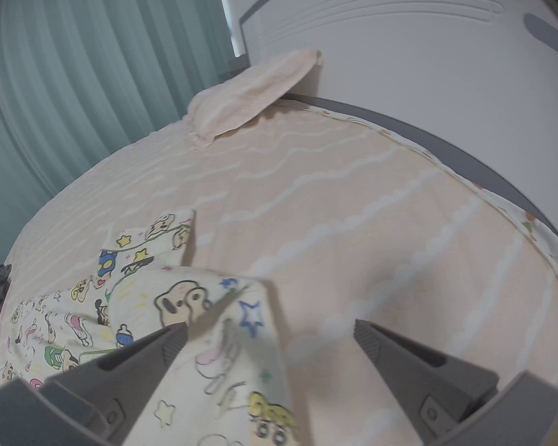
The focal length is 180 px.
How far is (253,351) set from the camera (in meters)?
0.102

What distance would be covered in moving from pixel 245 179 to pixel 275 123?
0.264m

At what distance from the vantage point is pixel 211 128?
431mm

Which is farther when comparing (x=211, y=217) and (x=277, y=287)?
(x=211, y=217)

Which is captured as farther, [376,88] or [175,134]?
[175,134]

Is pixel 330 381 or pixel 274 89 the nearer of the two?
pixel 330 381

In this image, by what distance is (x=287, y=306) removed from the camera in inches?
5.17

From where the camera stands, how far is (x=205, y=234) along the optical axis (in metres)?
0.199

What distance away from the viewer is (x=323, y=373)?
0.096 metres

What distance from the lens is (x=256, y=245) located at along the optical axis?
17.7 cm

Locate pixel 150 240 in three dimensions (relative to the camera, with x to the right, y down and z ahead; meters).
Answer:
(-0.161, 0.020, 0.197)

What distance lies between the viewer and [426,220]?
0.174 metres

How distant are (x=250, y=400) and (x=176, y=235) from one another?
18.1 cm

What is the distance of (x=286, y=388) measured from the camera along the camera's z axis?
0.288 feet

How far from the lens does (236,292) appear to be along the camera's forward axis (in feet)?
0.406

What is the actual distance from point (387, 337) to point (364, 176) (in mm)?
220

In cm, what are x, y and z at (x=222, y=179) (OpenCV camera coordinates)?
(-9.0, -7.1, 28.3)

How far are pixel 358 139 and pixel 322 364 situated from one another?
0.354 meters

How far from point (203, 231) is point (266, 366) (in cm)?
15.6

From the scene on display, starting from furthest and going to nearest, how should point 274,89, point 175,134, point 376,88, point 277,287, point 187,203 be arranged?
point 175,134, point 274,89, point 376,88, point 187,203, point 277,287

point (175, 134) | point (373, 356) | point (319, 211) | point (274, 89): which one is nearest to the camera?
point (373, 356)

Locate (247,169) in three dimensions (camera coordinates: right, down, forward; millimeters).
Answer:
(-50, -87, 289)
